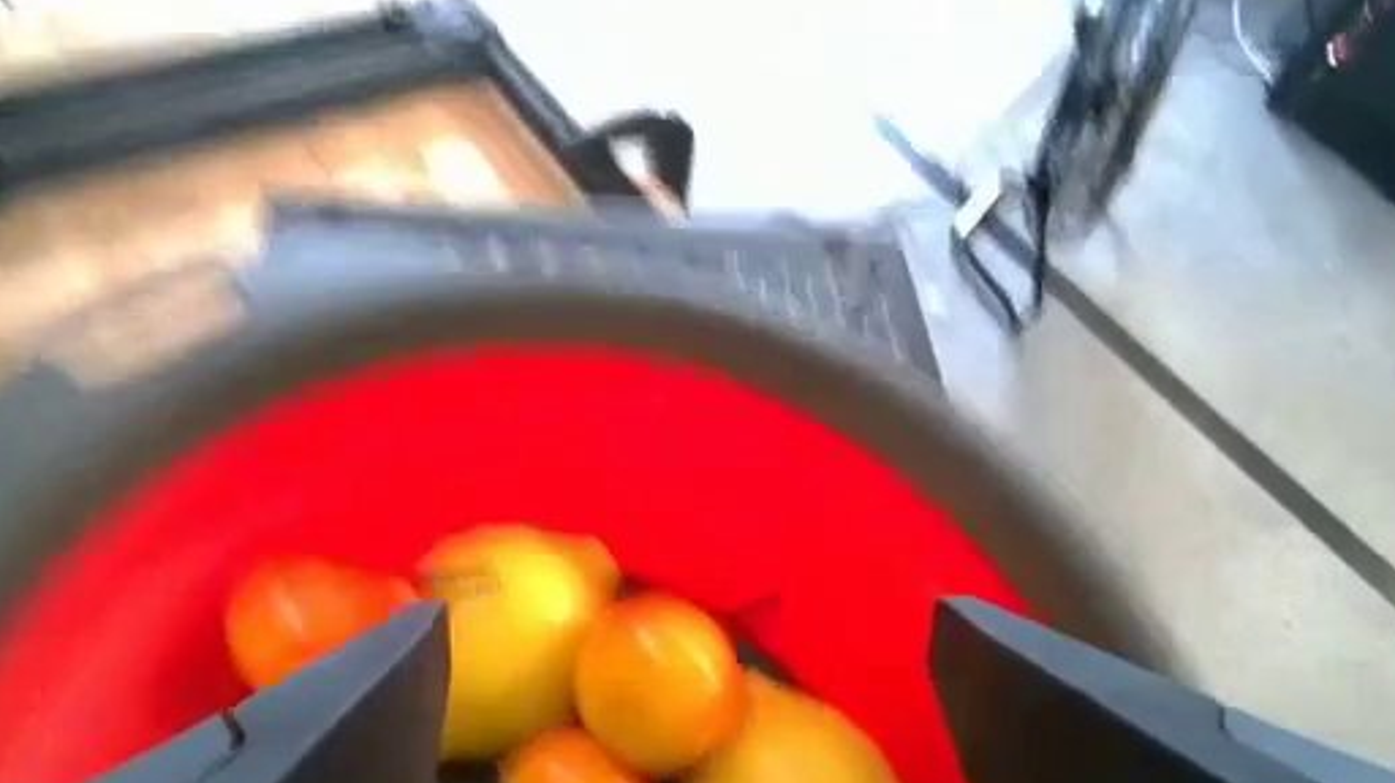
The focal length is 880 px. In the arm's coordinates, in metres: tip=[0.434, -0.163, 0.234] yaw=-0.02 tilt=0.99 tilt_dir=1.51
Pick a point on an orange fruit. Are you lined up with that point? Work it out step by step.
Orange fruit: pixel (656, 667)
Spot straight below the gripper: (666, 773)
Error right in the image ≈ -0.002 m
Error up in the image ≈ 0.016 m
Image right, in the arm's axes = (cos(yaw), sin(yaw)) = (cos(-0.02), sin(-0.02)) = (1.000, -0.020)
Image up, in the arm's axes = (-sin(yaw), cos(yaw)) = (0.020, 1.000)
Move = error right × image right + error up × image up = -0.002 × (1.000, -0.020) + 0.016 × (0.020, 1.000) = (-0.002, 0.016) m
New position = tip + move = (0.434, -0.163) + (-0.002, 0.016) = (0.432, -0.147) m
Length of the move = √((-0.002)² + 0.016²) = 0.016 m
Lined up (within 0.02 m)? 0.016 < 0.02, so yes
